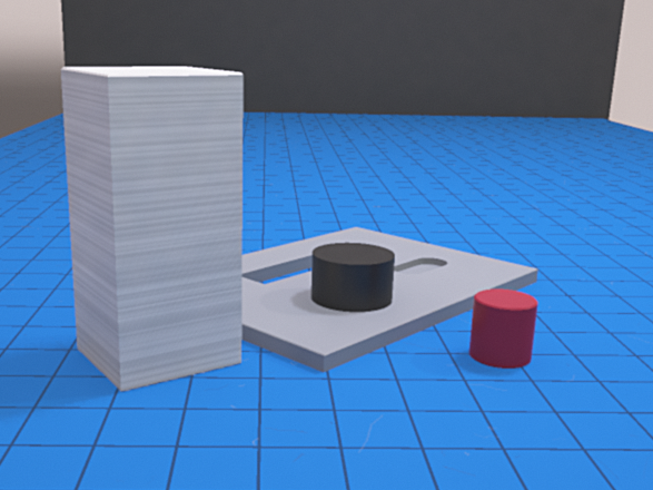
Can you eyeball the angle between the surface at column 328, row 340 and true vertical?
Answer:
90°
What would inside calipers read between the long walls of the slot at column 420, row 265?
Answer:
0.022 m
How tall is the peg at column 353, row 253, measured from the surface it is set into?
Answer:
0.028 m
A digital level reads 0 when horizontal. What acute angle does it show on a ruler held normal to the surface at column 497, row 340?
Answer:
0°
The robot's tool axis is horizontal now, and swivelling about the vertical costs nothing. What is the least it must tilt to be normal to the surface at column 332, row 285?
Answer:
0°
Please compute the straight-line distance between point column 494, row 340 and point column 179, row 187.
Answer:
0.174 m
